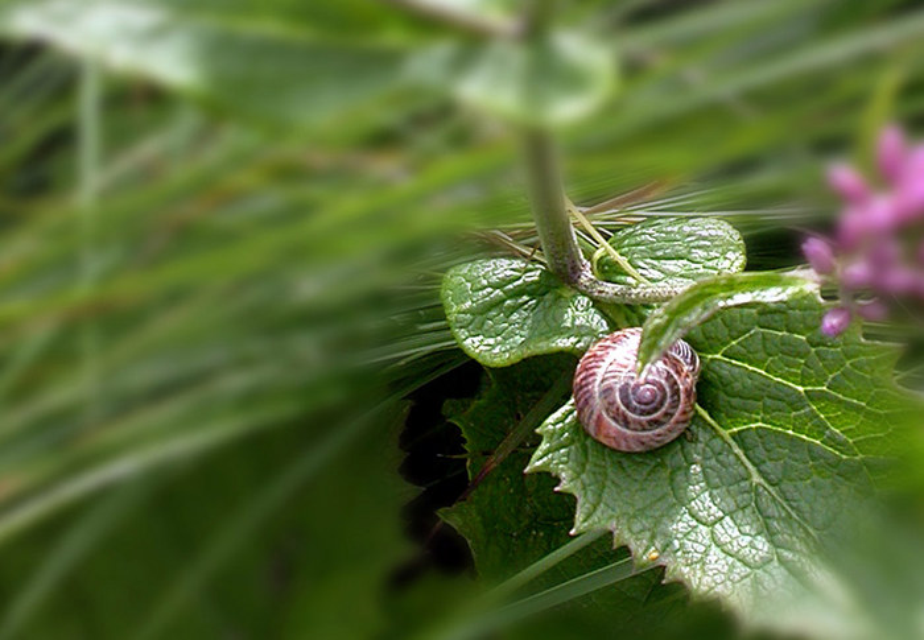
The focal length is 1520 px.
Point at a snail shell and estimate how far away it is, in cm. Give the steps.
Pixel: (634, 396)
Edges: (574, 393), (694, 392)
Size in pixels = sqrt((694 - 574)^2 + (393 - 392)^2) = 120 px
Real size ≈ 1.9 cm
Distance from the camera = focal length * real size / size in pixels = 1520 * 1.9 / 120 = 24.1 cm
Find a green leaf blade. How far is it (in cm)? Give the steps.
Pixel: (516, 312)
Edges: (442, 297), (609, 330)
Size in pixels = sqrt((609 - 442)^2 + (330 - 297)^2) = 170 px
Real size ≈ 2.7 cm
Distance from the camera = focal length * real size / size in pixels = 1520 * 2.7 / 170 = 24.1 cm
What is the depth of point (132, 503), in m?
0.23
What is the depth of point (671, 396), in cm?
23.4
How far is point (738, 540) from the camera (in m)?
0.23
